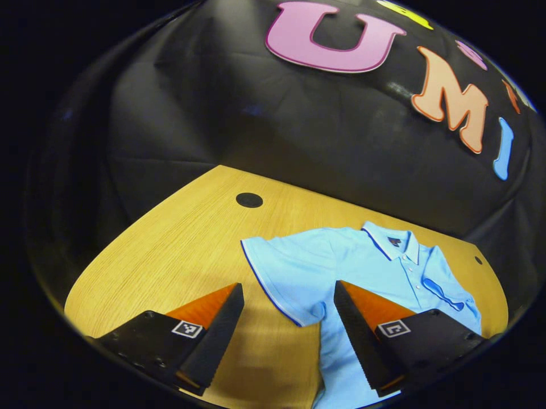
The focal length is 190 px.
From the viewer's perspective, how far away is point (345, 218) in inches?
15.35

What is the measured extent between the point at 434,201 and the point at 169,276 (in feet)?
2.101

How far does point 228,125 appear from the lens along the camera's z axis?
390 millimetres

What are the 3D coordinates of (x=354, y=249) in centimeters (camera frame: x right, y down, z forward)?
(14.0, 8.9, 28.6)

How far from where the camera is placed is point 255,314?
0.507ft

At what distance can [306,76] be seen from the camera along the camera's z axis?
29.4 cm

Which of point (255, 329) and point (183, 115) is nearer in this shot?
point (255, 329)

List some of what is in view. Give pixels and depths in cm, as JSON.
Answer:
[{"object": "tabletop", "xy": [249, 200], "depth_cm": 37.0}, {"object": "light blue polo shirt", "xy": [359, 267], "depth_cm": 24.5}, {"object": "wooden table", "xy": [177, 249], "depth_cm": 20.5}]

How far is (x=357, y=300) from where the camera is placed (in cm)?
9.8

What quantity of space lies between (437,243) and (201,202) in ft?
2.061

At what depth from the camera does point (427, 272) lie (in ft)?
0.776

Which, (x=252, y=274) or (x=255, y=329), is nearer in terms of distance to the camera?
(x=255, y=329)

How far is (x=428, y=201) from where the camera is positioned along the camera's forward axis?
0.389 metres

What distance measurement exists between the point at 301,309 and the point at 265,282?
54mm

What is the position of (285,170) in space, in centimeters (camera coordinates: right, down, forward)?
(3.1, -9.7, 44.3)

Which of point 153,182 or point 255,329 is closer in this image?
point 255,329

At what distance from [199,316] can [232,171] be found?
443mm

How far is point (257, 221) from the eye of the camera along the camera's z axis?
31.2 cm
